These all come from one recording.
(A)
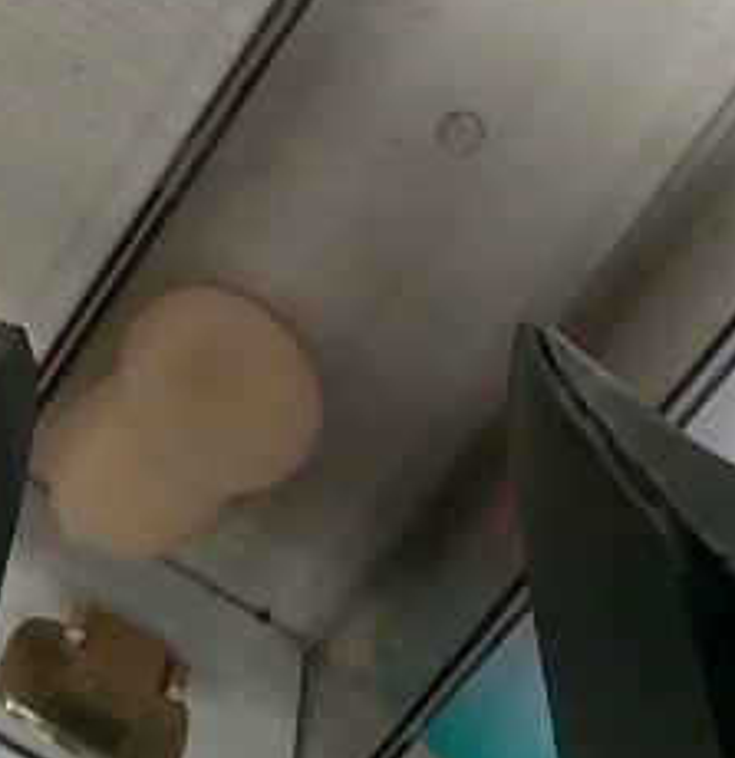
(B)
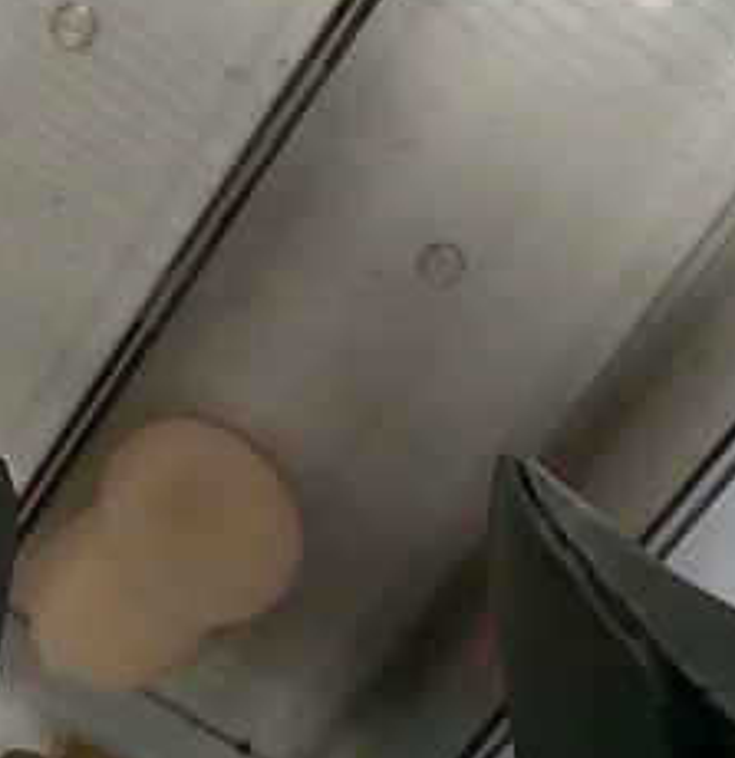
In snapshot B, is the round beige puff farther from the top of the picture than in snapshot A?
yes
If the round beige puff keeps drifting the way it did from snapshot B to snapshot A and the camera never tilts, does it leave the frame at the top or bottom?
top
